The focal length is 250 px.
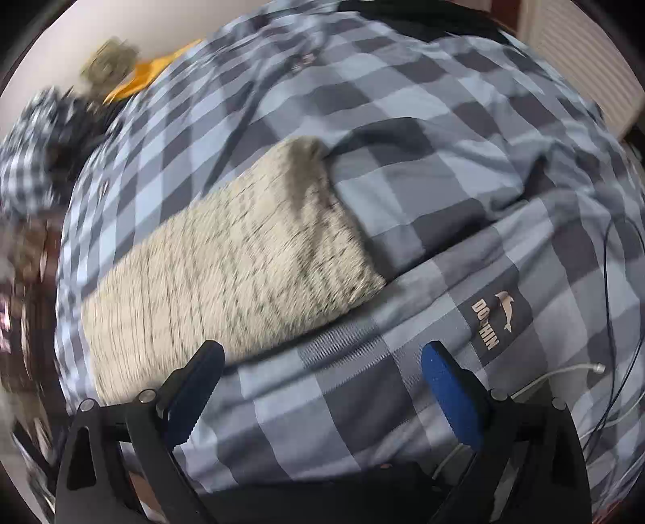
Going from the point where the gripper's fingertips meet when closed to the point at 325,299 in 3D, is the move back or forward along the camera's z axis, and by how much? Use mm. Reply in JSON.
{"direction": "forward", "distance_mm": 73}

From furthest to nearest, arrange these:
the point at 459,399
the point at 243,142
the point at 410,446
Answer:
the point at 243,142 → the point at 410,446 → the point at 459,399

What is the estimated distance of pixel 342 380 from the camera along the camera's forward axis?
0.226 meters

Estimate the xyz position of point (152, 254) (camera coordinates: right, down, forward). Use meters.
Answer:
(-0.207, -0.020, 0.250)

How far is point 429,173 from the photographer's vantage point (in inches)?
9.59

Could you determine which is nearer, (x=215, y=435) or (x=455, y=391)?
(x=455, y=391)

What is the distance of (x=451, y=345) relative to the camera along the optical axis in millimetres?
209

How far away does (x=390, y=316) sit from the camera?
0.227 m

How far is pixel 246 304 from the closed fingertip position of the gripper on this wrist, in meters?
0.098

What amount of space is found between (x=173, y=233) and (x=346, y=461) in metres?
0.320

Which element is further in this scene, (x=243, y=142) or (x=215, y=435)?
(x=243, y=142)

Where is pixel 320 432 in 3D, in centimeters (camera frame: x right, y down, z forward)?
(0.0, 16.8, 21.6)

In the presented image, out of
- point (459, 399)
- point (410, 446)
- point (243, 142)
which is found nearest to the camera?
point (459, 399)

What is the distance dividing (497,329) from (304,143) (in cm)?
29.5

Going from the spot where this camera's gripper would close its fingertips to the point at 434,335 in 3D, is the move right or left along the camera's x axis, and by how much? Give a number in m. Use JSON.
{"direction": "right", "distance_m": 0.112}

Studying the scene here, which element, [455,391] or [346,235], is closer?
[455,391]

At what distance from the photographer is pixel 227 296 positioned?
20.8 cm

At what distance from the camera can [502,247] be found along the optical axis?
0.685ft

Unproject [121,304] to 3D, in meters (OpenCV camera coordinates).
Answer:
(-0.276, 0.046, 0.255)

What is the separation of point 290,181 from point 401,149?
0.460 feet

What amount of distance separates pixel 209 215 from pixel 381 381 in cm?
24.2

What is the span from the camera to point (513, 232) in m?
0.203

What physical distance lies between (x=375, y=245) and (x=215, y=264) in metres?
0.160

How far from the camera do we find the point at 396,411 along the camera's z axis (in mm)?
207

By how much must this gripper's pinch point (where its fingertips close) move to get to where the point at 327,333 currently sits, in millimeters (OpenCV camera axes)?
(6, 24, 104)

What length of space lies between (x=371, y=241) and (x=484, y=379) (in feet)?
0.627

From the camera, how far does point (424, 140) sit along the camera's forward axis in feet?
0.797
